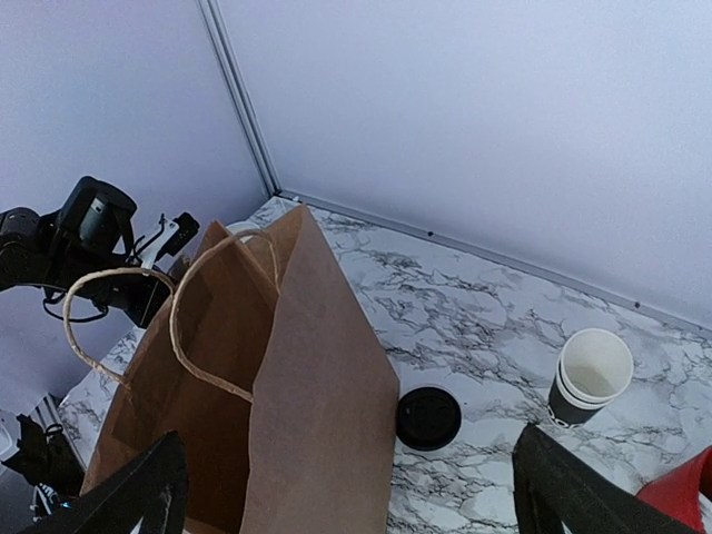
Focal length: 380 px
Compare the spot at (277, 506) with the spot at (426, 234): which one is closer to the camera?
The spot at (277, 506)
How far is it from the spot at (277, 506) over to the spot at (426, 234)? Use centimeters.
62.3 cm
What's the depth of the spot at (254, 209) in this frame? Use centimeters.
95.3 cm
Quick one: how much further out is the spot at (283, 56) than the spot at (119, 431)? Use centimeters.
44.4 cm
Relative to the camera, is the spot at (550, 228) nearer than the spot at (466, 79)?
No
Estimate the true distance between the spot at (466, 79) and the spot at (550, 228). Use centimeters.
26.9 cm
